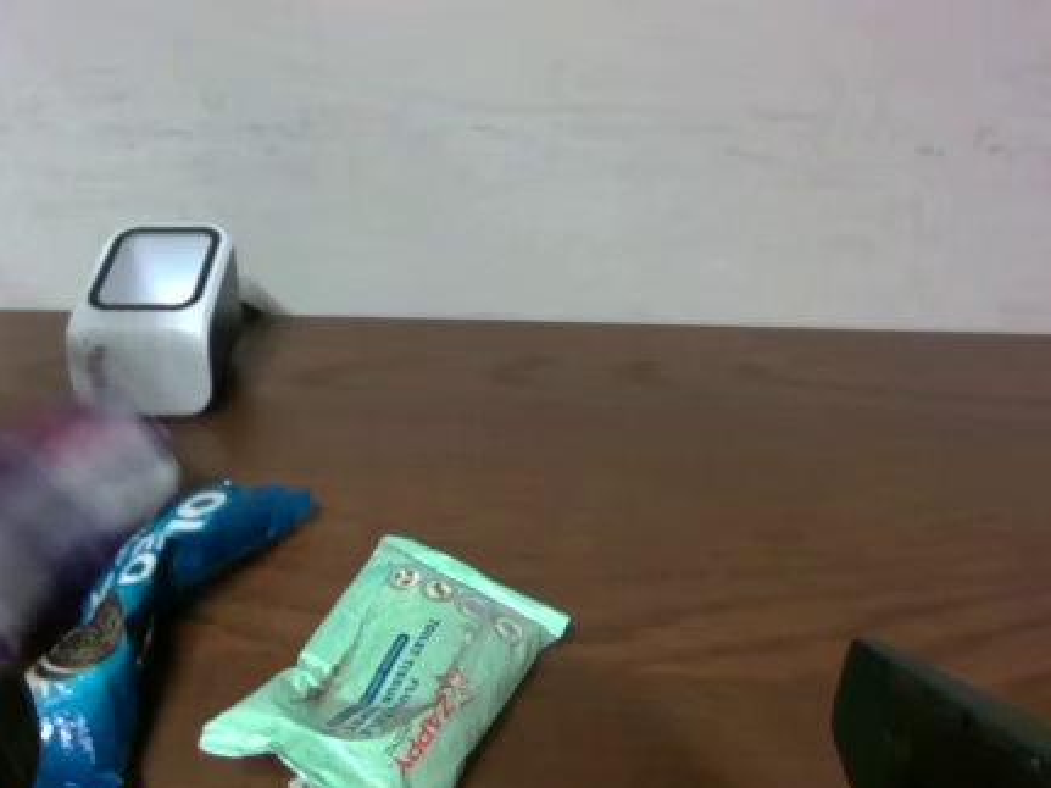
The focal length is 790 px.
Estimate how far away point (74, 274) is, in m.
0.629
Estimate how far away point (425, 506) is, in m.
0.411
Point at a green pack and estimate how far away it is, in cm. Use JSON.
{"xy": [374, 716], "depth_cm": 25.7}
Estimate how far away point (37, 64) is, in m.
0.551
